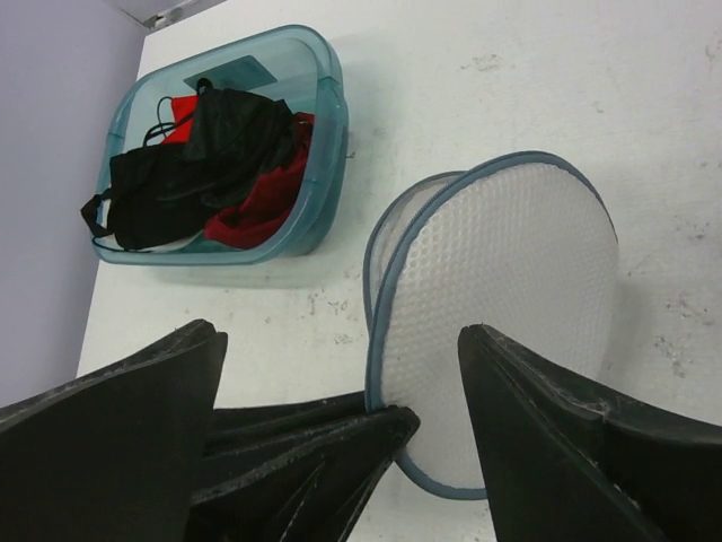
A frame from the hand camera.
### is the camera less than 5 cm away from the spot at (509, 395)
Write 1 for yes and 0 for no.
0

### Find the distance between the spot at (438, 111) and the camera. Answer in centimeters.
47.7 cm

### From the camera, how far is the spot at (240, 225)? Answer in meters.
0.469 m

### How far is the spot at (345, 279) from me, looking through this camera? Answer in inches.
19.3 in

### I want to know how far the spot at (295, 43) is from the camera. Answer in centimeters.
49.2 cm

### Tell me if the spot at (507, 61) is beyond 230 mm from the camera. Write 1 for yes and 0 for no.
1

